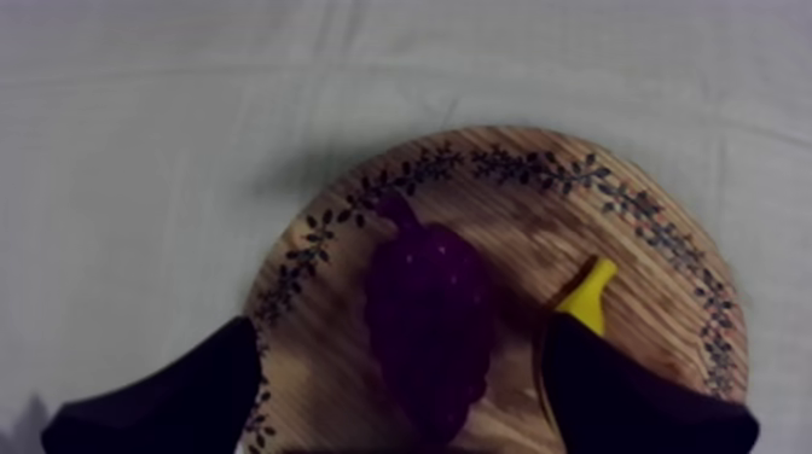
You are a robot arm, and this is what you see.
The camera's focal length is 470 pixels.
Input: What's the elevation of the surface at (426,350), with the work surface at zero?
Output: about 46 millimeters
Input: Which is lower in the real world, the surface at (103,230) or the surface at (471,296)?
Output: the surface at (103,230)
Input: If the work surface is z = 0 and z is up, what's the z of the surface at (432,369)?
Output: about 44 millimeters
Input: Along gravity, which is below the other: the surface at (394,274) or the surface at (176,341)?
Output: the surface at (176,341)
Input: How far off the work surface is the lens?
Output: about 259 millimeters
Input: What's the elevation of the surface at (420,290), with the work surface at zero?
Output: about 48 millimeters
